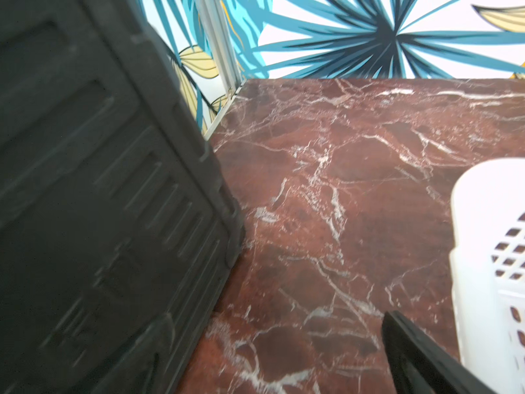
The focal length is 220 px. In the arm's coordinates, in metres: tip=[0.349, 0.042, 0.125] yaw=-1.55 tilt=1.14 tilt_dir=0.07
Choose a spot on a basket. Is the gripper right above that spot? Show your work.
Basket: at (520, 260)
Where the gripper would land: (292, 351)
Offset right in the image ≈ 0.170 m
Offset up in the image ≈ 0.043 m
Image right, in the arm's axes = (cos(yaw), sin(yaw)) = (cos(-1.55), sin(-1.55)) = (0.021, -1.000)
Image up, in the arm's axes = (-sin(yaw), cos(yaw)) = (1.000, 0.021)
Move = offset right * image right + offset up * image up = 0.170 * (0.021, -1.000) + 0.043 * (1.000, 0.021) = (0.047, -0.169) m
Goal = tip + move = (0.349, 0.042) + (0.047, -0.169) = (0.396, -0.127) m
Distance to move = sqrt(0.047^2 + (-0.169)^2) = 0.175 m
Lined up (within 0.02 m)? 0.175 >= 0.02, so no
